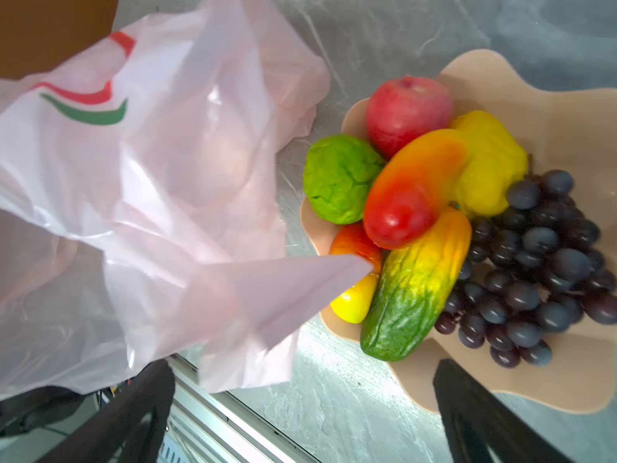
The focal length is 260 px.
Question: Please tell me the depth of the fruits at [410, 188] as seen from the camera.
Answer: About 0.155m.

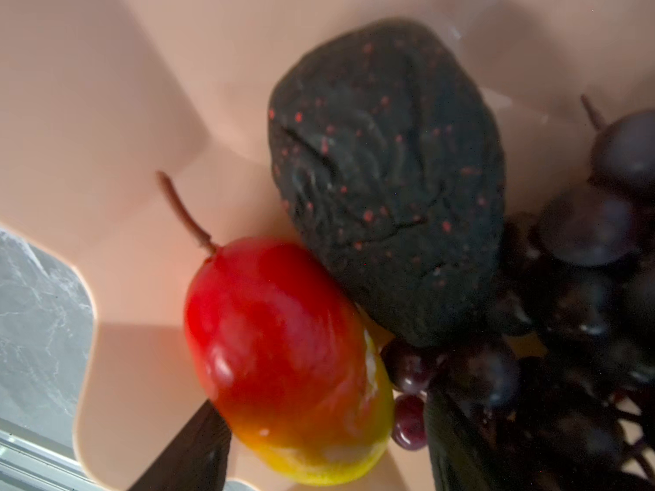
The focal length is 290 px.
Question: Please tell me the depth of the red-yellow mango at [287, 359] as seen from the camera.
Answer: About 0.072m.

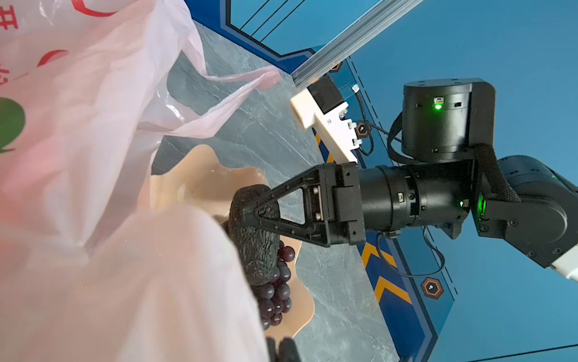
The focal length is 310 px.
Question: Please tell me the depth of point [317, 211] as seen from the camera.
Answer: About 0.270m.

